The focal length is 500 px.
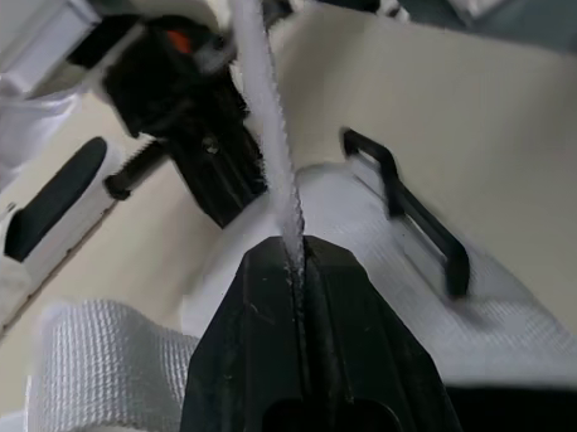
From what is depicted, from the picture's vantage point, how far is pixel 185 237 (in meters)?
0.272

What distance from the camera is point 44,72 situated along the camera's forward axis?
146 mm

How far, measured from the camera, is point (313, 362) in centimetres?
6.9

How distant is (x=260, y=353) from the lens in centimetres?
6.2

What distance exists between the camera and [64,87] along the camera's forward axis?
162 mm

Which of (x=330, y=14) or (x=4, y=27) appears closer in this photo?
(x=4, y=27)

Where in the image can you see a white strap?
(262, 101)

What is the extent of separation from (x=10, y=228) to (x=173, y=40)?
0.294m

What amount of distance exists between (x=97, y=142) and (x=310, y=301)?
35.3 centimetres

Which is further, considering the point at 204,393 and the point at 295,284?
the point at 295,284

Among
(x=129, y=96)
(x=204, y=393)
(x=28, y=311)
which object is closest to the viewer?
(x=204, y=393)

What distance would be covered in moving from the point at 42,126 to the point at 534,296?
87.6cm

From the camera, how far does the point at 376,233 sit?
0.141 meters

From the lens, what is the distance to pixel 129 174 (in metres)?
0.213

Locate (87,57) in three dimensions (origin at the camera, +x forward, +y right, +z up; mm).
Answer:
(158, -67, 53)

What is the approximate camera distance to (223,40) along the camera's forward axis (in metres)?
0.194

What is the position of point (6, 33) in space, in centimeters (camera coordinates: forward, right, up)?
(14.1, -8.5, 5.5)

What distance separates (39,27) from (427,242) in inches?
5.03
